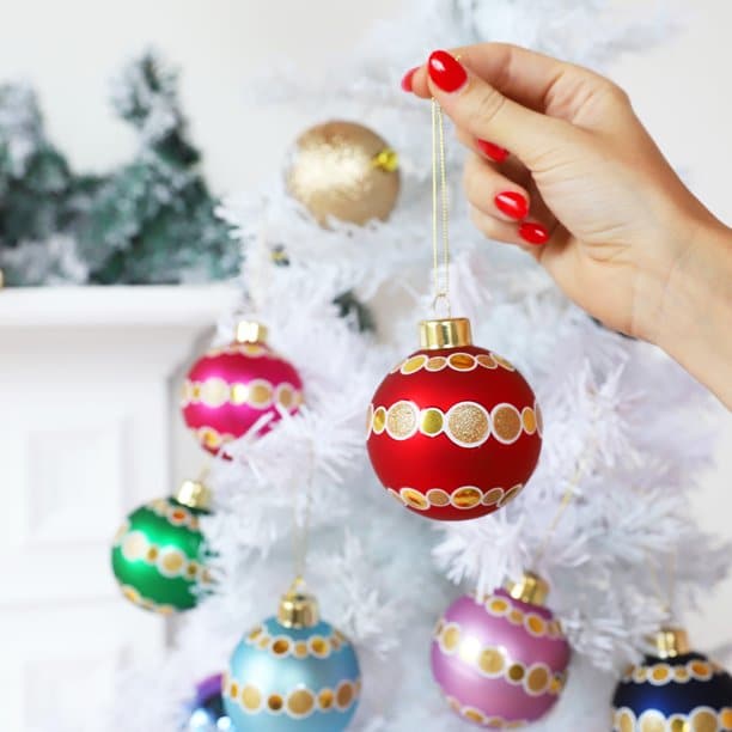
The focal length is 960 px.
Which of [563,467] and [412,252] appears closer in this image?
[563,467]

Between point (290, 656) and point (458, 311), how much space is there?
0.96ft

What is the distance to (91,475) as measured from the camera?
4.04ft

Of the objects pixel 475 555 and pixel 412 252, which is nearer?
pixel 475 555

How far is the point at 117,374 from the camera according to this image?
48.3 inches

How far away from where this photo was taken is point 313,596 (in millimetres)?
764

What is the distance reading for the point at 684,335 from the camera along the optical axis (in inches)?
25.4

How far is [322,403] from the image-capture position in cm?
82

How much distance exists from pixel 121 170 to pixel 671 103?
72 centimetres

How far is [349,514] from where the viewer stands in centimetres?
87

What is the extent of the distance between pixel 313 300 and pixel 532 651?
1.20ft

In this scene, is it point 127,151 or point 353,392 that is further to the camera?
point 127,151

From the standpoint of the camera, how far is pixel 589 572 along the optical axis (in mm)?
806

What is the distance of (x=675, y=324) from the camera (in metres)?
0.65

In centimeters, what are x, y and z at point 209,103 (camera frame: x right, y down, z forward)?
(-21, -35, 128)

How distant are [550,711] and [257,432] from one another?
12.6 inches

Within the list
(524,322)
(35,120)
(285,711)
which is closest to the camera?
(285,711)

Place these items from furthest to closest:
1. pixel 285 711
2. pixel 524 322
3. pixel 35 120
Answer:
pixel 35 120 > pixel 524 322 > pixel 285 711

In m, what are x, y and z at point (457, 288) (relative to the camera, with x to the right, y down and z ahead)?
(0.07, -0.06, 0.76)

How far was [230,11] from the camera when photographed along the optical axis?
1.29 m

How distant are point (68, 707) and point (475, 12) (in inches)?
36.1

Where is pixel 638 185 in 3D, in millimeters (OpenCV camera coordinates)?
(168, -111, 593)

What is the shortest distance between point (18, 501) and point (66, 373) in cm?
17
